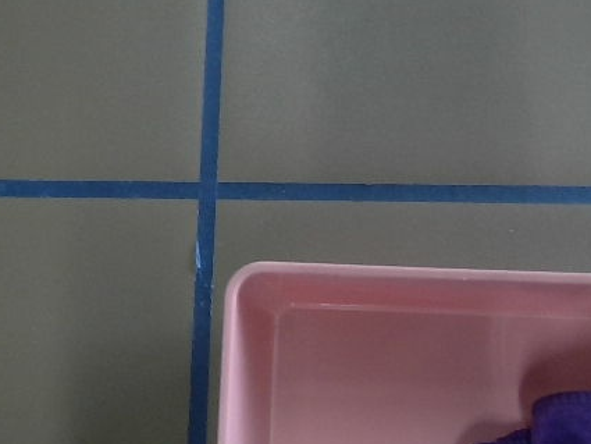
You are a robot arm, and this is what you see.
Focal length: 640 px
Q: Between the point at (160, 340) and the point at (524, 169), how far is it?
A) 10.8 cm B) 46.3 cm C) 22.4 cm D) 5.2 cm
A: C) 22.4 cm
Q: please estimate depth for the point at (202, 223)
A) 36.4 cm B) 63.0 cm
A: A) 36.4 cm
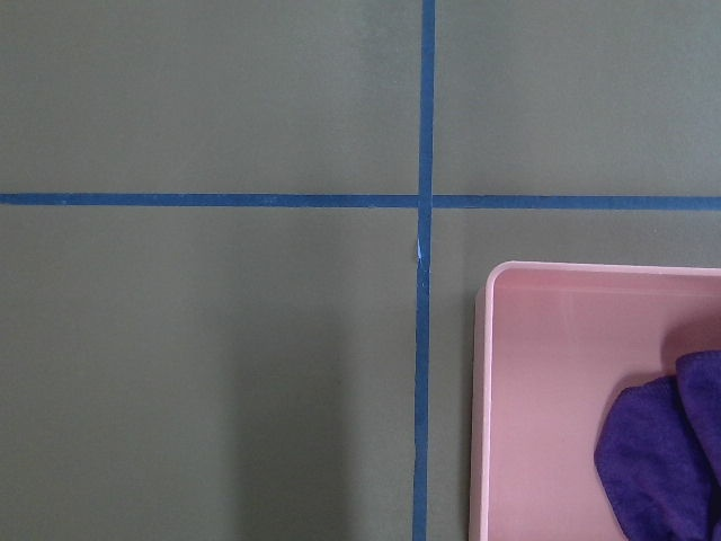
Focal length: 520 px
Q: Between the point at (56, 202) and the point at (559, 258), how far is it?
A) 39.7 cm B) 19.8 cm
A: A) 39.7 cm
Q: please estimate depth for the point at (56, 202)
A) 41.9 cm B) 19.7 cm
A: A) 41.9 cm
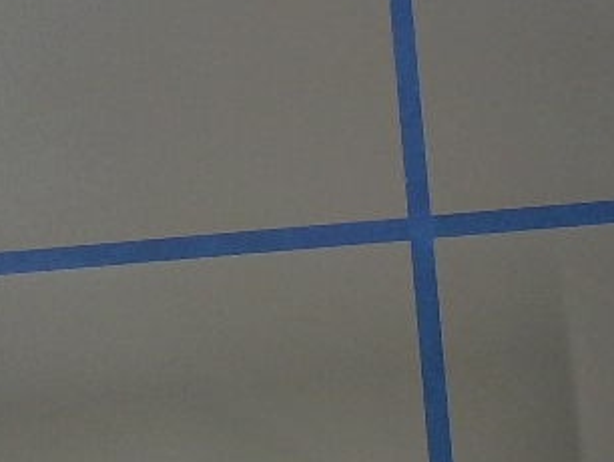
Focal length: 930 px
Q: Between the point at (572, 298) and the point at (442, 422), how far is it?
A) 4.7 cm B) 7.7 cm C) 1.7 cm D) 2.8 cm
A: B) 7.7 cm
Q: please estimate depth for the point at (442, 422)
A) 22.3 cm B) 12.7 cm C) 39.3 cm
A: C) 39.3 cm
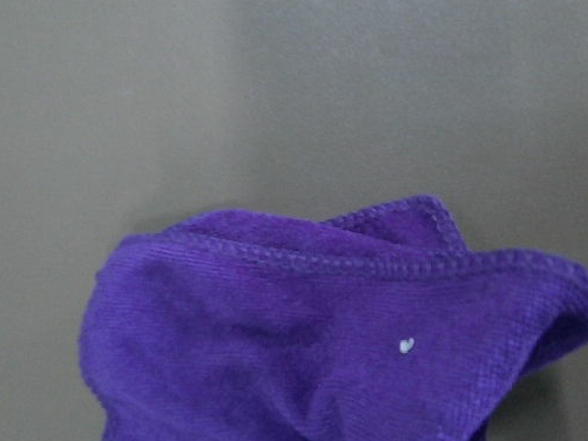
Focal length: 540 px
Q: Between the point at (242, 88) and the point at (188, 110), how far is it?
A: 2.2 cm
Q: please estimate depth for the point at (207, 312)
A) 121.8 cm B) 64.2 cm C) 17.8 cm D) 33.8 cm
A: C) 17.8 cm
